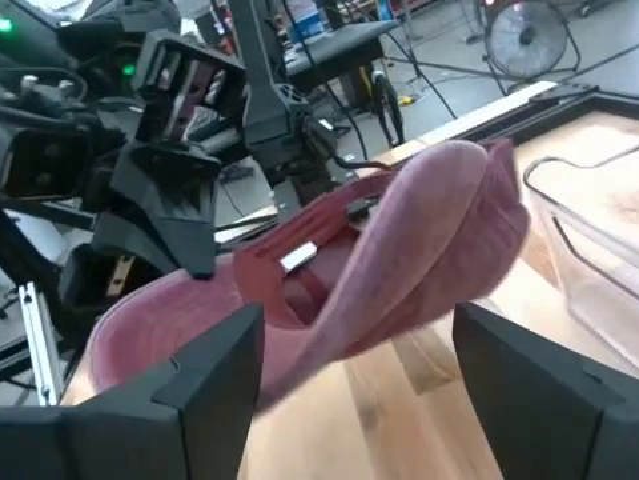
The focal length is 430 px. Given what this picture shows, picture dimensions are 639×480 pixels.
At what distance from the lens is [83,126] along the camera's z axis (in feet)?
0.78

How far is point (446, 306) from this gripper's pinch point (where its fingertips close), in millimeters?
72

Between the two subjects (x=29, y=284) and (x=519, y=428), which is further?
(x=29, y=284)

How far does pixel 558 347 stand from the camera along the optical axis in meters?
0.08

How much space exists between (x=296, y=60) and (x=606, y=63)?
107.74 inches

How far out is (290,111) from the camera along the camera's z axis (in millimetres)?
486

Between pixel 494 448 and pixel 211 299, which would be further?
pixel 211 299

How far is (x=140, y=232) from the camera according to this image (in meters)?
0.24

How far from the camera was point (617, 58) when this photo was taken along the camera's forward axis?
279.5 cm

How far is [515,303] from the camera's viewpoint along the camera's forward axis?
0.34 metres

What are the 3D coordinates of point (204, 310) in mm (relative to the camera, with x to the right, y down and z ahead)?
(-53, 32, 199)

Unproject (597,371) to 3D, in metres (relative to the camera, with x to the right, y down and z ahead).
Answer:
(0.044, 0.021, 0.069)

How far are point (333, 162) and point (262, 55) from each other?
0.486ft

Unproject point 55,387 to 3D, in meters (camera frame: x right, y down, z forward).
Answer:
(-0.301, 0.167, 0.486)

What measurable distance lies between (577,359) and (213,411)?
62 mm

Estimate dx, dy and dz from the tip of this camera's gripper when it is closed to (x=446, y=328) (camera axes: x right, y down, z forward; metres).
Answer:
(0.090, 0.051, 0.232)

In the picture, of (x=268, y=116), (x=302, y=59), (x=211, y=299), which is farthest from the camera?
(x=302, y=59)

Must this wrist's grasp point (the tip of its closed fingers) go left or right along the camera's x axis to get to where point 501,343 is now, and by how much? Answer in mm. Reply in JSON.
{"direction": "right", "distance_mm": 24}

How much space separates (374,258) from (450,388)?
210mm

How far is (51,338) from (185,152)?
1.325 feet

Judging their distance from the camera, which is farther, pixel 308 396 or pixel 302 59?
pixel 302 59

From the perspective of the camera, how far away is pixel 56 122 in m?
0.23

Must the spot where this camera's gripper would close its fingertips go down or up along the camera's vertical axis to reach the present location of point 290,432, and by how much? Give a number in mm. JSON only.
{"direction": "down", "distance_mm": 123}

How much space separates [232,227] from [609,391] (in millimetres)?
626

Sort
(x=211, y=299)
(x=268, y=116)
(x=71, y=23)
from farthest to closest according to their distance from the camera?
(x=268, y=116) → (x=71, y=23) → (x=211, y=299)

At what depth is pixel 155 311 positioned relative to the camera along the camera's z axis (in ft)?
0.61

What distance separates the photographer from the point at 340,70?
993 millimetres
